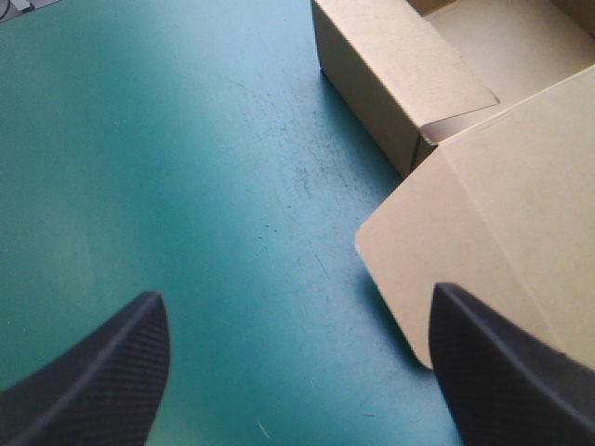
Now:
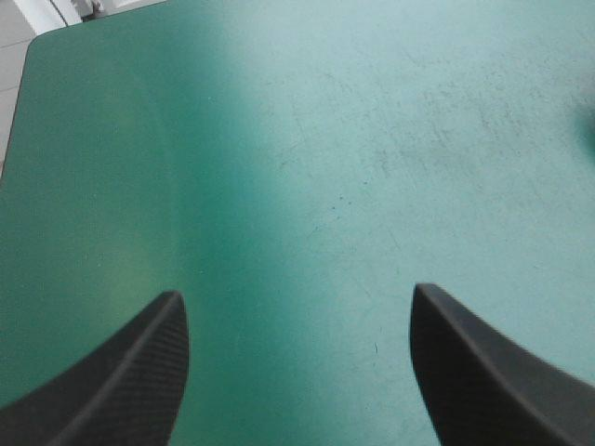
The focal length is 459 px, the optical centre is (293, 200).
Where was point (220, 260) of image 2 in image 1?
hidden
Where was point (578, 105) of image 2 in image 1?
hidden
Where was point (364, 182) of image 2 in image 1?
[288, 206]
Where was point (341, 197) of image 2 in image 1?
[267, 225]
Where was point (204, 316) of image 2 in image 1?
hidden
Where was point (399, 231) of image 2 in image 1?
[325, 256]
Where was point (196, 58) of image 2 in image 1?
[95, 74]
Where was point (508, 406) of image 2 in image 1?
on the gripper
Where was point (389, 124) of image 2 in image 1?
[306, 138]
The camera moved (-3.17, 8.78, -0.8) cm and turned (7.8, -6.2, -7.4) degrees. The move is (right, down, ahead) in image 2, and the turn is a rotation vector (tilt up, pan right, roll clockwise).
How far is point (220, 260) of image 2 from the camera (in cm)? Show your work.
Same point in image 1: hidden, so can't triangulate
Estimated depth ≈ 43.2 cm
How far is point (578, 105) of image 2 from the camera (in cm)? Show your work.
Same point in image 1: hidden, so can't triangulate
Estimated depth ≈ 47.9 cm
